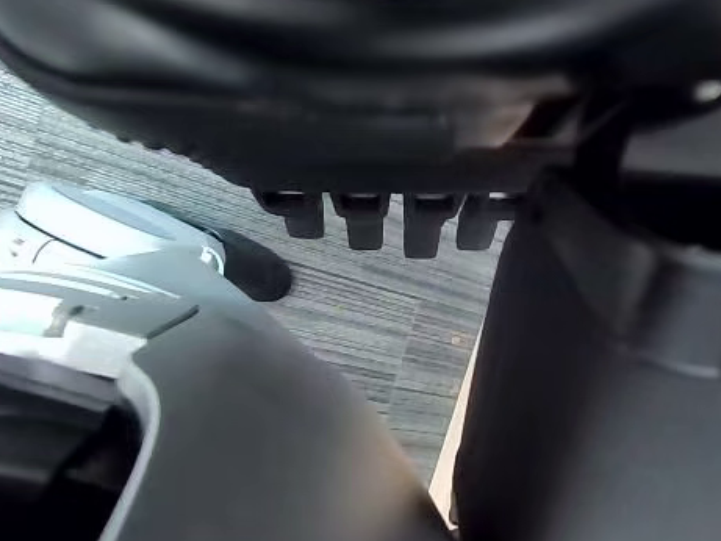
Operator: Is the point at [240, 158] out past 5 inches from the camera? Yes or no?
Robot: No
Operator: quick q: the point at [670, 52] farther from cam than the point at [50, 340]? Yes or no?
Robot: No
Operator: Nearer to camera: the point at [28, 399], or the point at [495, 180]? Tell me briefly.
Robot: It looks like the point at [495, 180] is nearer.
